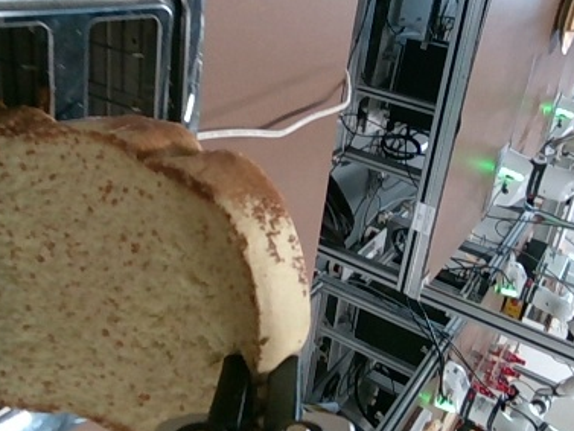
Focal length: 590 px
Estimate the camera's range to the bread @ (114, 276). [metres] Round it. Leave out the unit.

0.18

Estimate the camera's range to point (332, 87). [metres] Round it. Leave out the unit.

0.77

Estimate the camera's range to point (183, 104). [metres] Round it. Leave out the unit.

0.26

